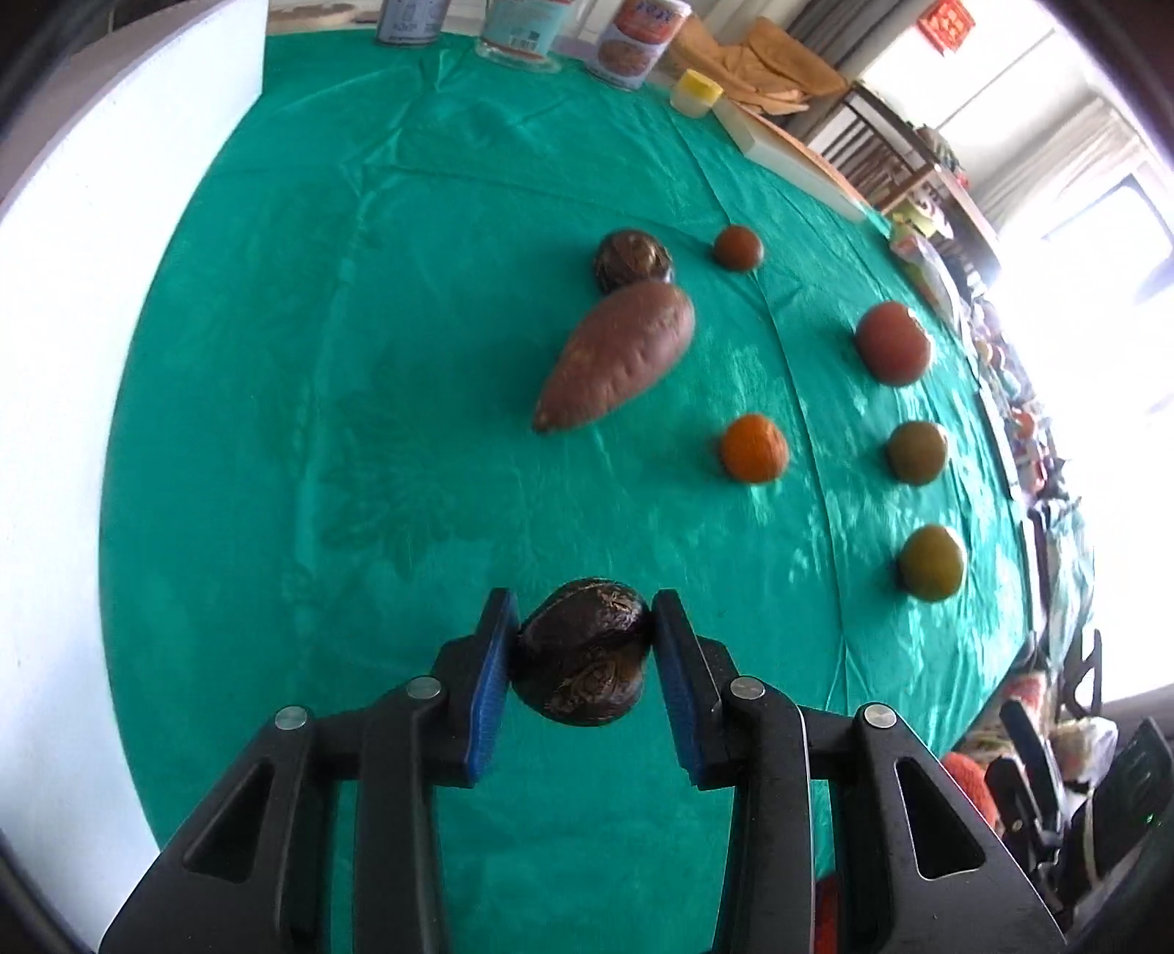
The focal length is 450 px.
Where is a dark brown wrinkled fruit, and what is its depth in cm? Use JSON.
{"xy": [584, 661], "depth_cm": 10.0}
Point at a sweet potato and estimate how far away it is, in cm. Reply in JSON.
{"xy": [617, 357], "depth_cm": 14.9}
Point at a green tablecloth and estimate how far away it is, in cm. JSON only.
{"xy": [367, 368], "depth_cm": 14.5}
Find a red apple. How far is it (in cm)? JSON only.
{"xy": [892, 342], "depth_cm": 25.6}
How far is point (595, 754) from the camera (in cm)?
13.4
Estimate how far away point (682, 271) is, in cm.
23.0
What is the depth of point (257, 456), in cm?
12.0
